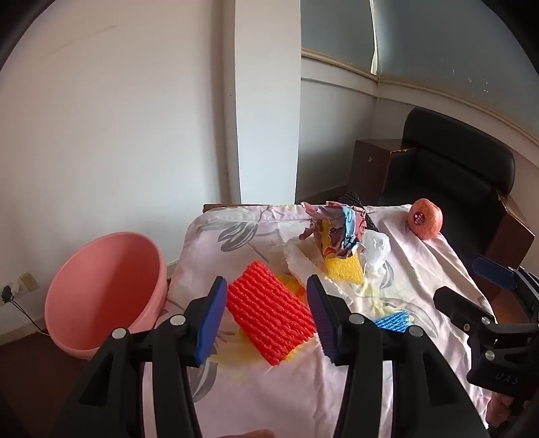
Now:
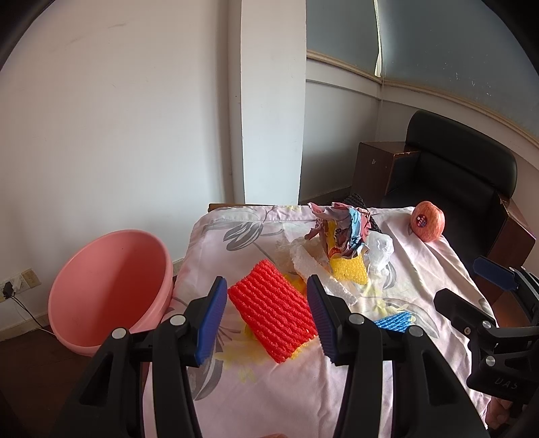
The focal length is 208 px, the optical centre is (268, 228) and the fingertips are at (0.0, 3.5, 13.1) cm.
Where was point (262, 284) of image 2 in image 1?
[255, 286]
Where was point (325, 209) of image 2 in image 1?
[318, 208]
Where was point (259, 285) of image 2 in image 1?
[252, 287]
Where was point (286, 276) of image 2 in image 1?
[280, 277]
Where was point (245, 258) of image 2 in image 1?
[239, 259]
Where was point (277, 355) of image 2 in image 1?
[271, 358]
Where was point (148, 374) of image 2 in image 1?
[144, 376]
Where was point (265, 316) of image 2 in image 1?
[258, 318]
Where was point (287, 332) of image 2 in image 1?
[281, 334]
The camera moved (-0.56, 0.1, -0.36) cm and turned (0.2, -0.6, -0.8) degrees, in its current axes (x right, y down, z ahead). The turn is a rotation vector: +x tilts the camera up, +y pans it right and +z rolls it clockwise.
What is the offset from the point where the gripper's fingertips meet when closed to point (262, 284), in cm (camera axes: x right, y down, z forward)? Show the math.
Match in image 1: (255, 286)
Lens distortion: small
With the camera's turn undone = (255, 286) rotated by (-0.2, 0.6, 0.8) degrees = (256, 287)
Shift in x = 256 - 262 = -6 px, too small to triangulate
Depth by eye ~ 17.9 cm
Right of the camera = (x - centre x) * depth / focal length = (262 - 268) * 17.9 / 208 = -0.5 cm
Down from the camera = (y - centre y) * depth / focal length = (284 - 228) * 17.9 / 208 = 4.8 cm
Offset = (right, down, depth) - fingertips = (-0.5, 4.8, 17.9) - (0.0, 3.5, 13.1) = (-0.5, 1.3, 4.8) cm
Would closing now pinch that exact spot? no
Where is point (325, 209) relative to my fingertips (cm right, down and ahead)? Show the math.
Match in image 1: (318, 208)
Lens distortion: small
With the camera's turn undone = (318, 208) rotated by (-0.2, 0.6, 0.8) degrees = (321, 209)
Shift in x = 321 - 325 = -4 px, too small to triangulate
Depth by eye ~ 20.9 cm
Right of the camera ~ 5.9 cm
Down from the camera ~ -2.0 cm
Offset = (right, down, depth) - fingertips = (5.9, -2.0, 20.9) - (0.0, 3.5, 13.1) = (5.9, -5.5, 7.8) cm
Would closing now pinch that exact spot? no
